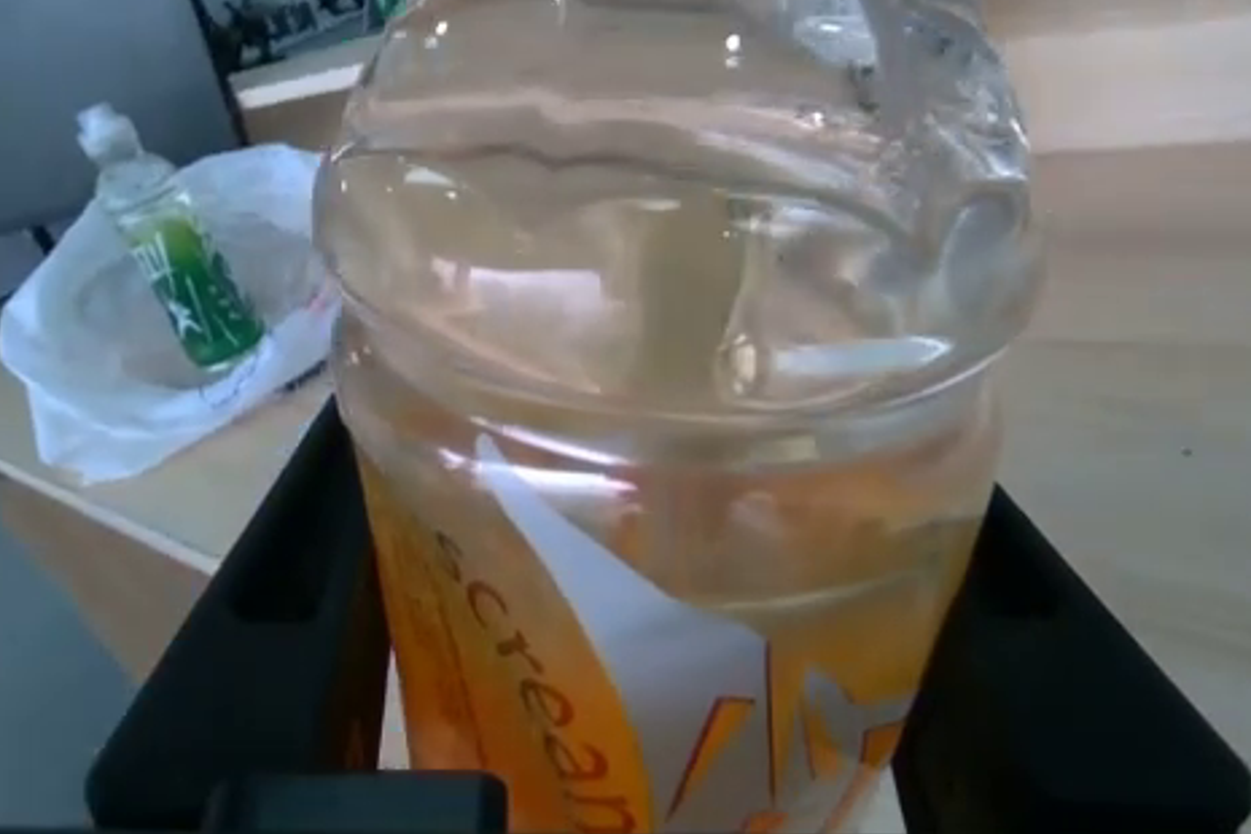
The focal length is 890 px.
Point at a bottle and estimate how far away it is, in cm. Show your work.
Position in the image: (146, 203)
Endpoints: (132, 252), (198, 215)
Size in the image = sqrt((198 - 132)^2 + (252 - 215)^2) = 76 px
Actual size ≈ 5.6 cm
Distance from the camera = focal length * actual size / size in the image = 890 * 5.6 / 76 = 65.6 cm
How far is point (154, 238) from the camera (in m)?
0.667
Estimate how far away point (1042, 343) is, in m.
0.423
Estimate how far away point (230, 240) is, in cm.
76.3
